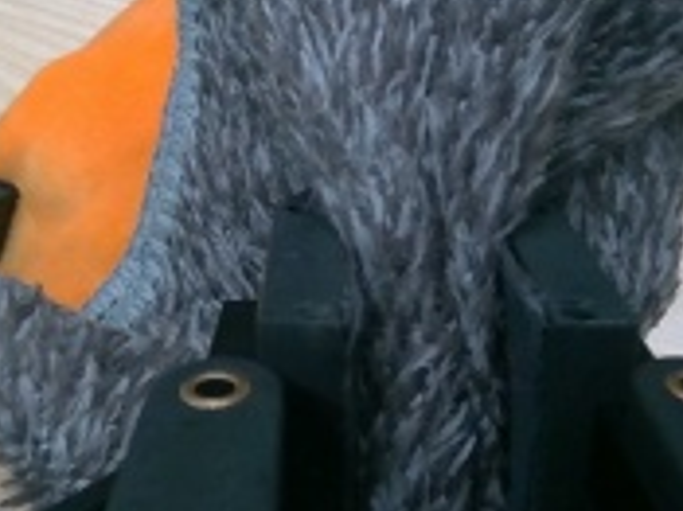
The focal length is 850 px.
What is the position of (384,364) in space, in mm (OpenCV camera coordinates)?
(4, 11, 87)

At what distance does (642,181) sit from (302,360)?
2.09 inches

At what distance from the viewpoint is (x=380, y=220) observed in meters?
0.086

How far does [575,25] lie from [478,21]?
0.033 feet

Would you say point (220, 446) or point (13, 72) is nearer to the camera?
point (220, 446)

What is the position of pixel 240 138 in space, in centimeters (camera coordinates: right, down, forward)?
(-1.2, -1.4, 9.9)

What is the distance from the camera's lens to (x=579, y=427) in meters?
0.078

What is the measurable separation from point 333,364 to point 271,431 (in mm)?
11

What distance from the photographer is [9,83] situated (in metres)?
0.330

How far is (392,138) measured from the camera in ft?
0.278

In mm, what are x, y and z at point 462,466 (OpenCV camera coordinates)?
(12, 21, 87)

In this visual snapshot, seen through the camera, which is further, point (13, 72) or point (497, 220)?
point (13, 72)

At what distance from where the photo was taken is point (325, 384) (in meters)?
0.077

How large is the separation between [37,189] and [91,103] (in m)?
0.022

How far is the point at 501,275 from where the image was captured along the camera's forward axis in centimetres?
8.7

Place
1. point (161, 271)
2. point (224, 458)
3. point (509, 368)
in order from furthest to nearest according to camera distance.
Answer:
1. point (161, 271)
2. point (509, 368)
3. point (224, 458)

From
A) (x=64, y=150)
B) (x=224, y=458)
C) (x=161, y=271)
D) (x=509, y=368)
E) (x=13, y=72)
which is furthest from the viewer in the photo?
(x=13, y=72)

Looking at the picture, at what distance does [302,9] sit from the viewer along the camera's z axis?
8.7 centimetres

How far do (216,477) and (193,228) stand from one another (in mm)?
48

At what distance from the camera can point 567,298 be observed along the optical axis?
78mm

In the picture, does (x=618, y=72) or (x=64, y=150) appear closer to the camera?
(x=618, y=72)

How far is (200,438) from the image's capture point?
0.066 meters

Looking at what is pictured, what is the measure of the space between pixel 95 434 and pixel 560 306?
0.054 m
